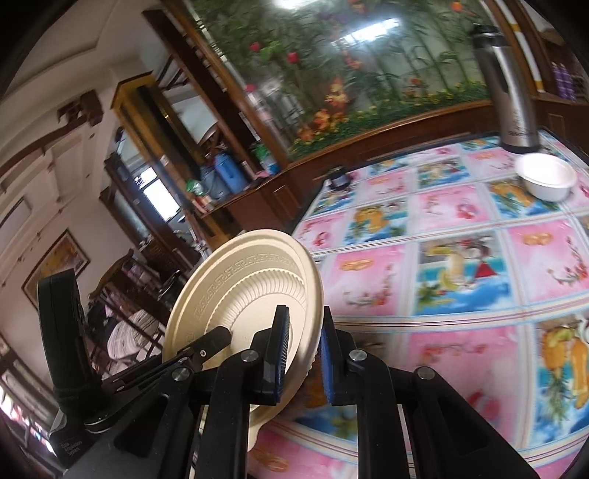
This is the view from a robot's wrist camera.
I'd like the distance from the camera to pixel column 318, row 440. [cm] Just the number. 16.8
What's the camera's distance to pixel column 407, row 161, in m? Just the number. 0.544
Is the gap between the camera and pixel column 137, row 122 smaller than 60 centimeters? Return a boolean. false
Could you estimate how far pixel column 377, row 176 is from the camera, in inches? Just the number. 22.6
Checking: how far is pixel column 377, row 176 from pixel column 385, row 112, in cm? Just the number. 85.5
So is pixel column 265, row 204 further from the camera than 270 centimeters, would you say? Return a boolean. false
